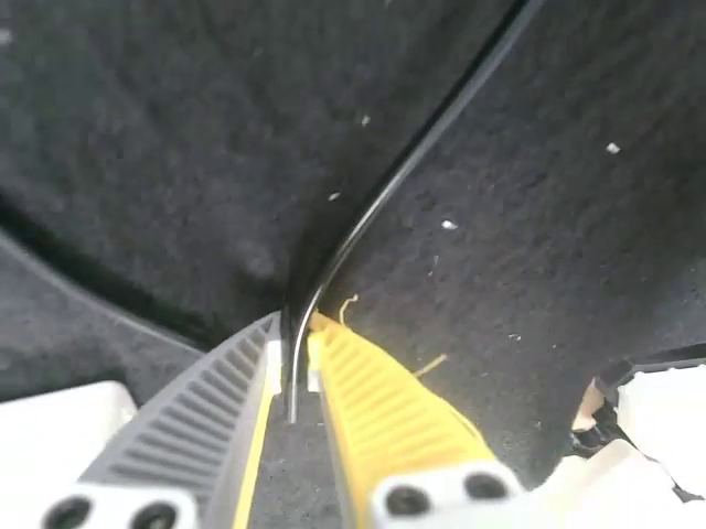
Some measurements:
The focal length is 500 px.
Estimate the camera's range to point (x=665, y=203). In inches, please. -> 5.2
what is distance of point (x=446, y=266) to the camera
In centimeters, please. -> 12.8
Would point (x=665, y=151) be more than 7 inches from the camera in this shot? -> no
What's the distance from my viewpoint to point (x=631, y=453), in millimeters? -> 194
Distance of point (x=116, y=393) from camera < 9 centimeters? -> no
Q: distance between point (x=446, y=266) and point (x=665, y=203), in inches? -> 2.4
